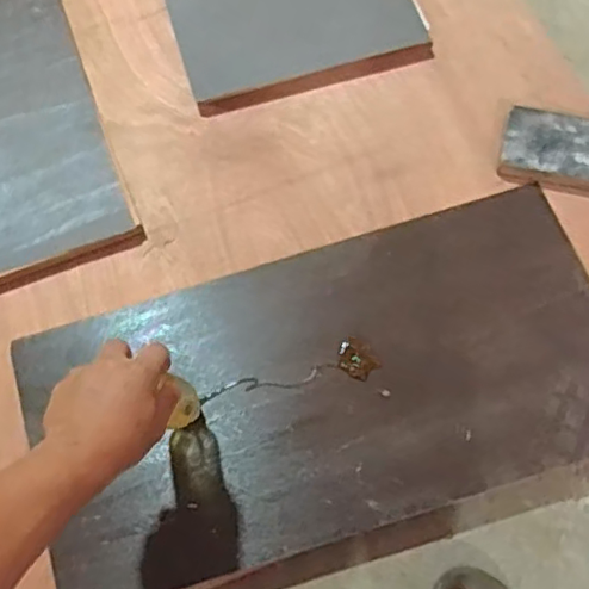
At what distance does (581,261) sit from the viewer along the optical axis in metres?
0.839

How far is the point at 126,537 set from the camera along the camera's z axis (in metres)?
0.702

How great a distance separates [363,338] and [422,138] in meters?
0.277

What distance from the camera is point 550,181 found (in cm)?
85.4

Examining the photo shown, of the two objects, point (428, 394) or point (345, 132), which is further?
point (345, 132)

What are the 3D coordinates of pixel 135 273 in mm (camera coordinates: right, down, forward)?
(-187, -24, 808)

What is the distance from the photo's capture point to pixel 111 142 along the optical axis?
0.869 meters

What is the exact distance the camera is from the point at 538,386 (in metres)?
0.772

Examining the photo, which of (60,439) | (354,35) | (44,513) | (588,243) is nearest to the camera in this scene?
(44,513)

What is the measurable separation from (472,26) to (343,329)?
46.2 centimetres

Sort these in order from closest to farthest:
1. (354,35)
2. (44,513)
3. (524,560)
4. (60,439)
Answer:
(44,513), (60,439), (524,560), (354,35)

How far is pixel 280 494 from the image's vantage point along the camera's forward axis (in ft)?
2.375

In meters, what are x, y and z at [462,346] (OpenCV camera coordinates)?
(0.179, 0.056, 0.773)

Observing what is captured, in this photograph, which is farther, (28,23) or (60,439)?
(28,23)

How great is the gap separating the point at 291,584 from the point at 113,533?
191 millimetres

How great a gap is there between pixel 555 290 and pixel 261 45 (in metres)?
0.477

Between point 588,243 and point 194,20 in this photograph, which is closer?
point 588,243

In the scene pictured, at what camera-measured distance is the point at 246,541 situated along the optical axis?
70.5 cm

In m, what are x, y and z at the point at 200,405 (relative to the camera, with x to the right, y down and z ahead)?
(-0.102, 0.121, 0.752)

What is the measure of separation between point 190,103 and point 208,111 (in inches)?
1.06

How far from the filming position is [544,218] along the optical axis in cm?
84.3

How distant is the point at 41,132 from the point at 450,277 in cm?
52.2

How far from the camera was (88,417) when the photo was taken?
0.522 m
